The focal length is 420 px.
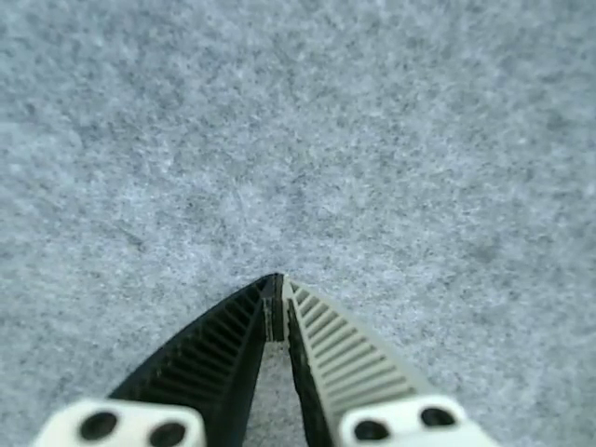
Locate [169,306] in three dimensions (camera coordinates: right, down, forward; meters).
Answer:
(-0.041, 0.030, 0.141)

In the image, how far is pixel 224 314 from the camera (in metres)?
0.126

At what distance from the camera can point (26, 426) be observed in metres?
0.148

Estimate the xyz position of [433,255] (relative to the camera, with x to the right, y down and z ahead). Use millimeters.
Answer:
(45, 12, 136)

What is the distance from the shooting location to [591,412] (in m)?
0.166

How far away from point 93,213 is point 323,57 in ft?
0.267

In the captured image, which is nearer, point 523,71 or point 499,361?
point 523,71

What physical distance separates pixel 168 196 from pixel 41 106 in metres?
0.041

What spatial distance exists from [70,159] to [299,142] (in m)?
0.066

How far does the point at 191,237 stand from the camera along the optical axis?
5.18 inches

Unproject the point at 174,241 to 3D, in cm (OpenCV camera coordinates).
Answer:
(-3.7, 0.7, 13.2)

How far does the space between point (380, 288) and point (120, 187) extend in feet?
0.287

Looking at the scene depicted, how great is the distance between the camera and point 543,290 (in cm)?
14.2

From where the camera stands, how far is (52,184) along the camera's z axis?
0.124 m

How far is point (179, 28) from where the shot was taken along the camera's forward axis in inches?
4.25

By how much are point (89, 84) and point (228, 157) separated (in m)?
0.041

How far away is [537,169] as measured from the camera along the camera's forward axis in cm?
12.4

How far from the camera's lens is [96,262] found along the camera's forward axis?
13.4cm

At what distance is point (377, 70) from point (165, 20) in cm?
5.6

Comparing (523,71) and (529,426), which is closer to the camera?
(523,71)

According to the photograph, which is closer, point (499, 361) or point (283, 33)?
point (283, 33)
